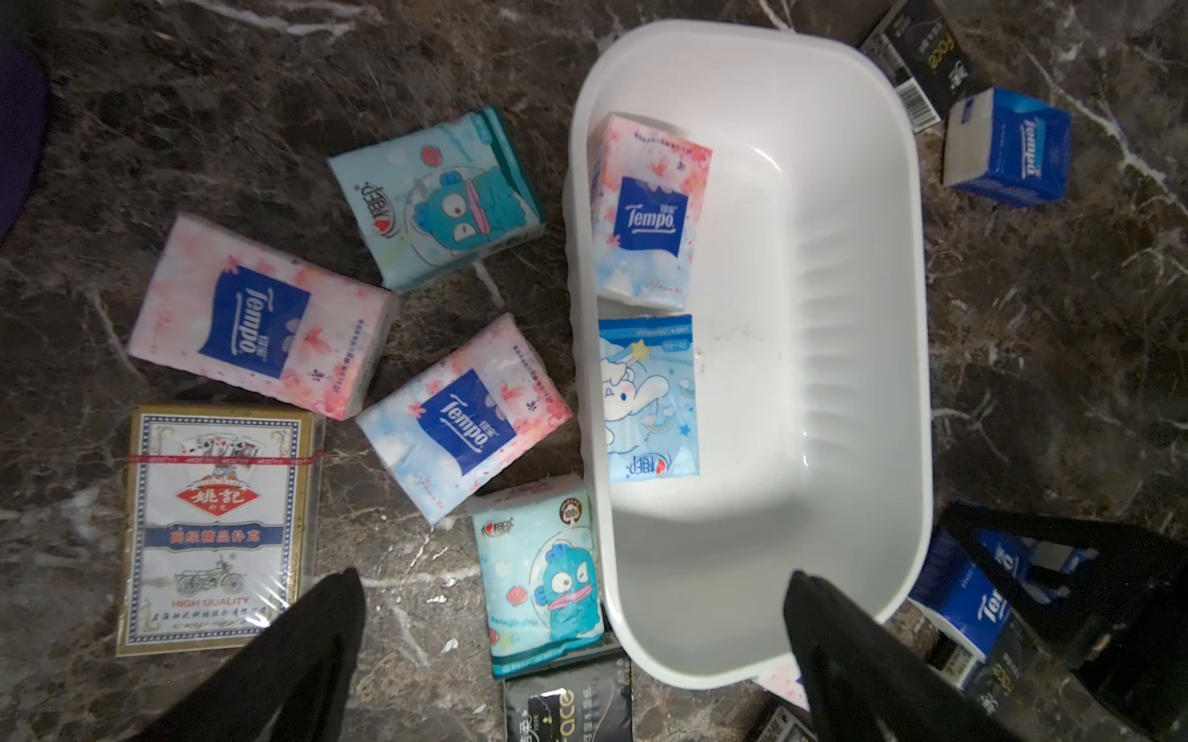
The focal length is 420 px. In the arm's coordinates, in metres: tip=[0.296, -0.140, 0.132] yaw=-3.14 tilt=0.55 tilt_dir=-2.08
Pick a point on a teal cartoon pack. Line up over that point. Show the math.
Teal cartoon pack: at (443, 199)
Where the gripper would land: (515, 470)
Offset right in the image ≈ -0.033 m
Offset up in the image ≈ 0.112 m
Image right, in the arm's axes = (cos(yaw), sin(yaw)) = (cos(-3.14), sin(-3.14)) = (-1.000, -0.002)
Image up, in the arm's axes = (-sin(yaw), cos(yaw)) = (0.002, -1.000)
Move = offset right · image right + offset up · image up = -0.033 · (-1.000, -0.002) + 0.112 · (0.002, -1.000) = (0.033, -0.112) m
Goal = tip + move = (0.296, -0.140) + (0.033, -0.112) = (0.329, -0.252) m
Length of the move = √(0.033² + (-0.112)²) = 0.117 m
Lined up already (within 0.02 m)? 0.117 ≥ 0.02, so no
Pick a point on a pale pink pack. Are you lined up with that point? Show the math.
Pale pink pack: at (249, 318)
Where the gripper would land: (515, 470)
Offset right in the image ≈ -0.100 m
Offset up in the image ≈ 0.065 m
Image right, in the arm's axes = (cos(yaw), sin(yaw)) = (cos(-3.14), sin(-3.14)) = (-1.000, -0.002)
Image up, in the arm's axes = (-sin(yaw), cos(yaw)) = (0.002, -1.000)
Move = offset right · image right + offset up · image up = -0.100 · (-1.000, -0.002) + 0.065 · (0.002, -1.000) = (0.100, -0.065) m
Goal = tip + move = (0.296, -0.140) + (0.100, -0.065) = (0.396, -0.205) m
Length of the move = √(0.100² + (-0.065)²) = 0.119 m
Lined up (within 0.02 m)? 0.119 ≥ 0.02, so no
